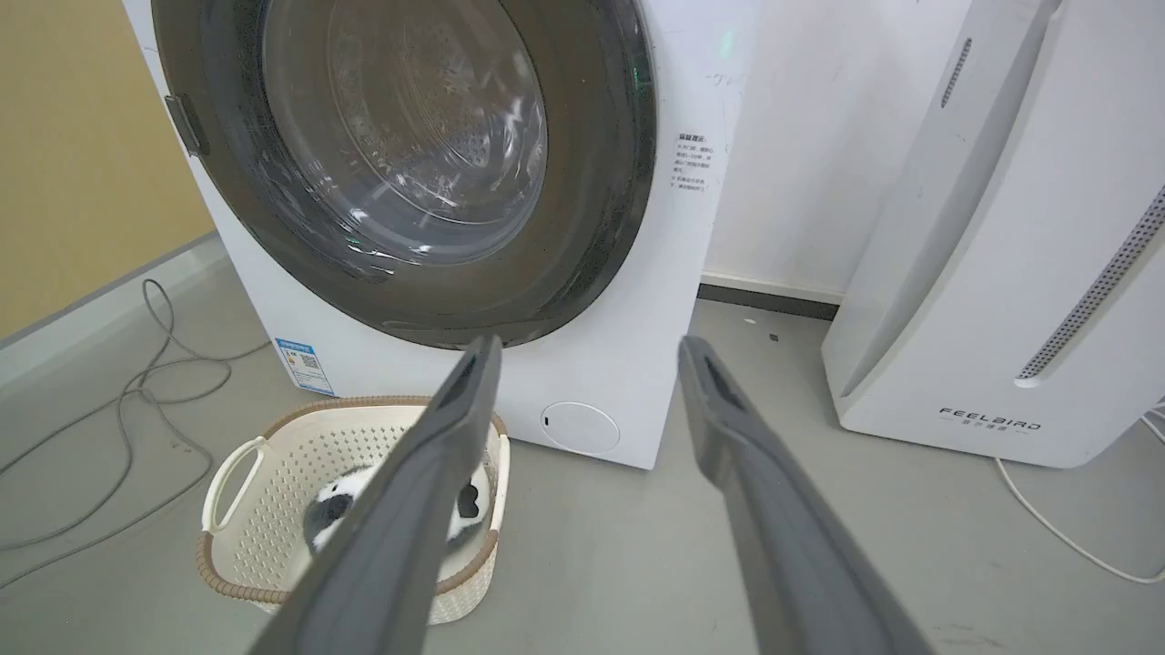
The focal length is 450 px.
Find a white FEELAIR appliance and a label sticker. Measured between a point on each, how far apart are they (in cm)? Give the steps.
White FEELAIR appliance: pixel (993, 348), depth ≈ 56.9 cm
Label sticker: pixel (693, 151), depth ≈ 36.9 cm
Difference in the image plane ≈ 48.3 cm
Depth difference = 56.9 − 36.9 = 20.0 cm
Distance = √(difference in the image plane² + depth difference²) = √(48.3² + 20.0²) = 52.3 cm
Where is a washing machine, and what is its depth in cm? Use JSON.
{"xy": [459, 153], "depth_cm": 46.8}
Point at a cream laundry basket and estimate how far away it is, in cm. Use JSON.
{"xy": [338, 435], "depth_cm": 58.6}
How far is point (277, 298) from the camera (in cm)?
61.6
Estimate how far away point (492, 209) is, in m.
0.483
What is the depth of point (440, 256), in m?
0.511
